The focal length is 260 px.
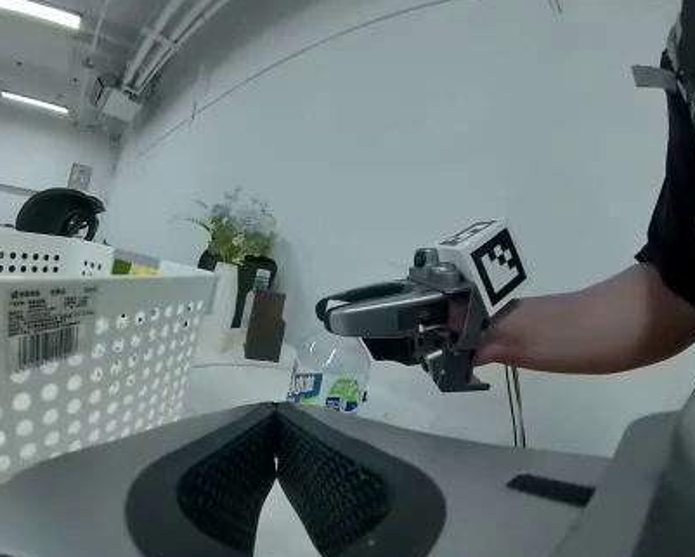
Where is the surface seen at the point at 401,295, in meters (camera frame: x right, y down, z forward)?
(0.050, 0.016, 0.251)

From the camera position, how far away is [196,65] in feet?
6.57

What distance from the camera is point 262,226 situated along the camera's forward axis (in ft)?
1.63

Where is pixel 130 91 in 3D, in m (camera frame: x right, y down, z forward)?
(-2.565, -2.468, 2.135)

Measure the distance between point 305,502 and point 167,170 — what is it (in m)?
2.81

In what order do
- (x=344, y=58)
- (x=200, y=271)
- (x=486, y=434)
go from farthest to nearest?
(x=344, y=58) > (x=486, y=434) > (x=200, y=271)

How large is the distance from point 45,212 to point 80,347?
0.57 meters

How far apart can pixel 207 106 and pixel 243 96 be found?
0.56 m

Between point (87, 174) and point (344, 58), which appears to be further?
point (87, 174)

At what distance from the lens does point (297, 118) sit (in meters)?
1.17

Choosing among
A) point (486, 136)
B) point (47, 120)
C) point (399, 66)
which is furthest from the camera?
point (47, 120)

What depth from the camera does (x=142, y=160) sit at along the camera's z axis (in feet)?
8.36

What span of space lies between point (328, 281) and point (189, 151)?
180.5 centimetres

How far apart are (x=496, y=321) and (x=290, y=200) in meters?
1.06

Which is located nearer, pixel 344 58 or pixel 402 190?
pixel 402 190

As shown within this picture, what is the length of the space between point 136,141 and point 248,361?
4515 mm

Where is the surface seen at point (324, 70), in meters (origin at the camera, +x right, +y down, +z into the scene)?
(-0.053, -1.020, 1.101)

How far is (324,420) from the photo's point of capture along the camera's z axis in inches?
3.63

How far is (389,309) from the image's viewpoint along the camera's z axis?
23.2 centimetres

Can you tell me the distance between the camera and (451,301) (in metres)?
0.24

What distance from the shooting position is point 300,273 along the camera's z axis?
42.62 inches

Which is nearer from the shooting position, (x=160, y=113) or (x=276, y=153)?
(x=276, y=153)

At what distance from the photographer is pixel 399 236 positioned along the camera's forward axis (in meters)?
0.89
